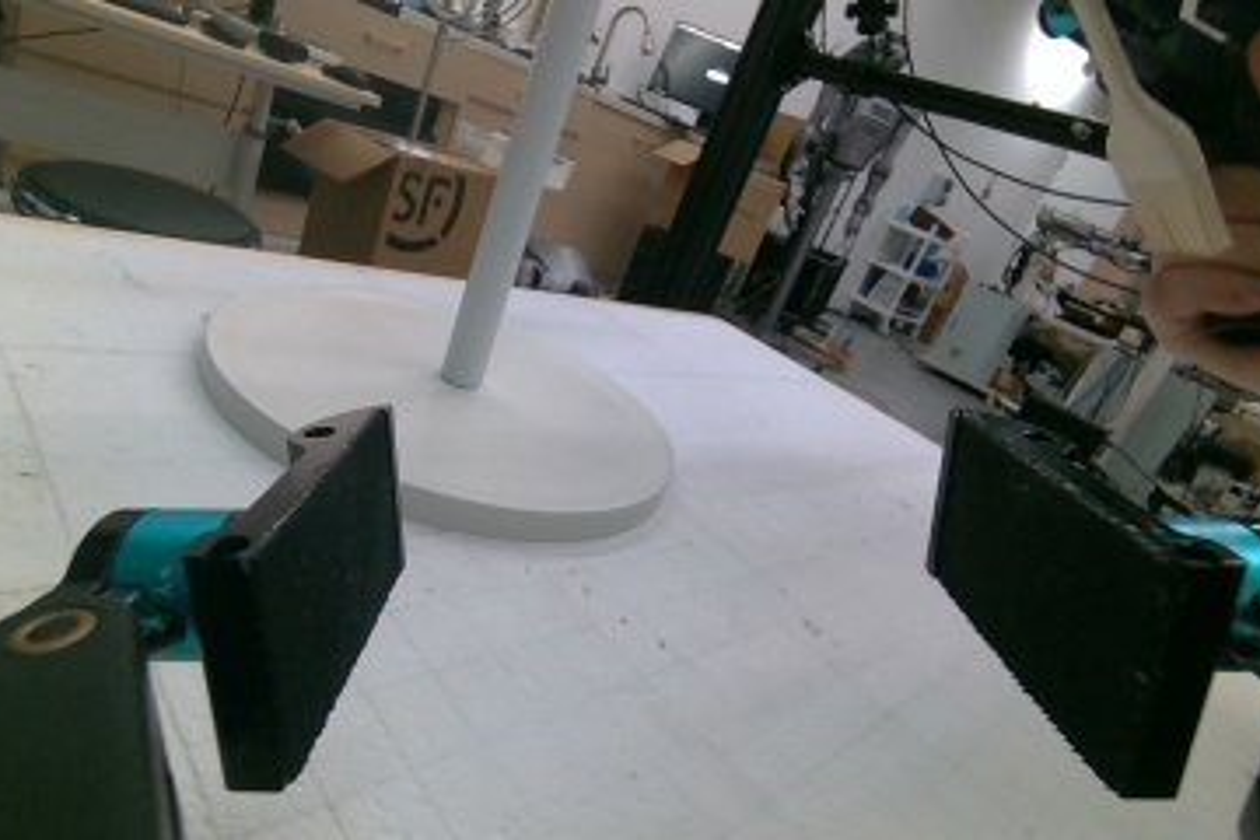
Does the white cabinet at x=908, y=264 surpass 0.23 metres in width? Yep
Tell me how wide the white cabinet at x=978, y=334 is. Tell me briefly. About 0.359 metres across.
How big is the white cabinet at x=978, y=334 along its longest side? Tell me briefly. Estimated 0.515 metres.
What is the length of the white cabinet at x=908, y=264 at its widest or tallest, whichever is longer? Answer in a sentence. I make the white cabinet at x=908, y=264 about 0.637 metres.
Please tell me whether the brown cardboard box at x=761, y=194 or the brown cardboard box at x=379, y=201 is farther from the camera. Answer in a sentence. That would be the brown cardboard box at x=761, y=194.
